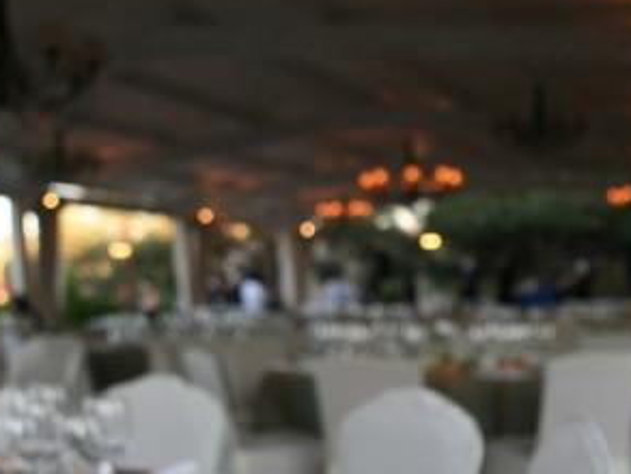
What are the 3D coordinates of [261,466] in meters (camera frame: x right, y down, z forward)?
(-0.27, 1.15, 5.87)

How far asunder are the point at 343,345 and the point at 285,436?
2.32ft

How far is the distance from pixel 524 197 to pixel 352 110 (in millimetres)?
8707

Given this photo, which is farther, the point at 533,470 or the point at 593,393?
the point at 593,393

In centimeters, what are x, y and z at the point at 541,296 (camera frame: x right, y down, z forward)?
(363, 97, 1926)

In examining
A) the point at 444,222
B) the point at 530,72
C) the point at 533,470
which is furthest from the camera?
the point at 444,222

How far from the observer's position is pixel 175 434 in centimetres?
375

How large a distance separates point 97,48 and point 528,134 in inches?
266

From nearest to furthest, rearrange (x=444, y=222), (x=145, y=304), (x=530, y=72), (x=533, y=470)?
1. (x=533, y=470)
2. (x=530, y=72)
3. (x=145, y=304)
4. (x=444, y=222)

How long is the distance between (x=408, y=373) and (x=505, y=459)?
70 centimetres

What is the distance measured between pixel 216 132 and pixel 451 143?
16.0ft

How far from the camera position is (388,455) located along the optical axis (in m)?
3.05

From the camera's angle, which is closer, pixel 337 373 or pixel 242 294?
pixel 337 373

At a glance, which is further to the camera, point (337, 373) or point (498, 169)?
point (498, 169)

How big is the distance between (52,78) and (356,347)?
2.87m

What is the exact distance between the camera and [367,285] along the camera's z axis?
25411 millimetres

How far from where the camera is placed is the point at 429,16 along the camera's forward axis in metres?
13.1

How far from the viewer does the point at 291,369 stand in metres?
6.61

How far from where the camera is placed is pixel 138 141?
19999 millimetres

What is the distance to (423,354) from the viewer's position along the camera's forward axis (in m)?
6.25

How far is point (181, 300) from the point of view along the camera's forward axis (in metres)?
28.0

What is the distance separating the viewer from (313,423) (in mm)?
6453

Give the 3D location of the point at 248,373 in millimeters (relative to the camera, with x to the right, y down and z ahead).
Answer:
(-386, 792, 6839)
